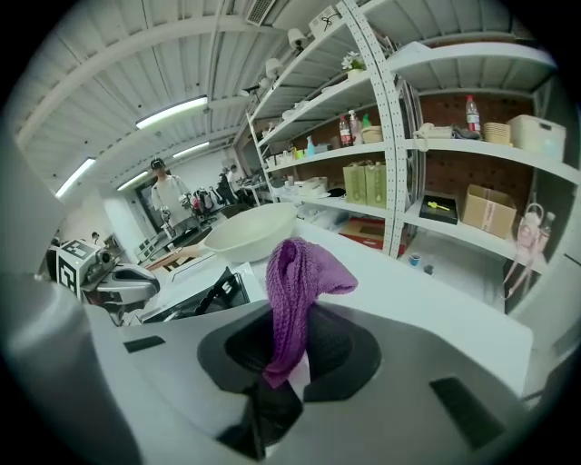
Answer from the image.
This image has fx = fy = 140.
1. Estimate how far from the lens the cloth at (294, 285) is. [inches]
3.4in
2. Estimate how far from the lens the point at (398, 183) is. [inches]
25.0in
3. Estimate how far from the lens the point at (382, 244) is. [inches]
40.2in
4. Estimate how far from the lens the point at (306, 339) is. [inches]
3.3in
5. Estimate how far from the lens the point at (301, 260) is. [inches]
3.7in
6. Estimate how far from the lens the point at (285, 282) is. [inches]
3.5in
